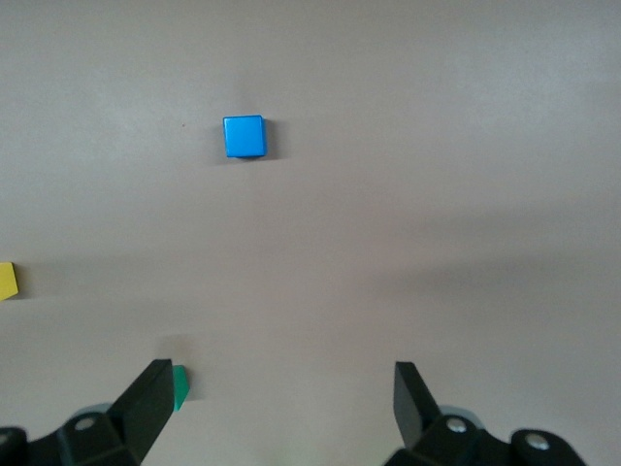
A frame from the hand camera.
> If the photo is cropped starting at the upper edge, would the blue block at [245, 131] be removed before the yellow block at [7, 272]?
Yes
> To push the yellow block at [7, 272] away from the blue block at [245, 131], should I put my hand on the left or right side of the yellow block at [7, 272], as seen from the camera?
Right
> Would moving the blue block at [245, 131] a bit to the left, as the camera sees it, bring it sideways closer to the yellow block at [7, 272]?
Yes
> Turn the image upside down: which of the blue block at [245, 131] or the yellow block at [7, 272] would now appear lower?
The blue block
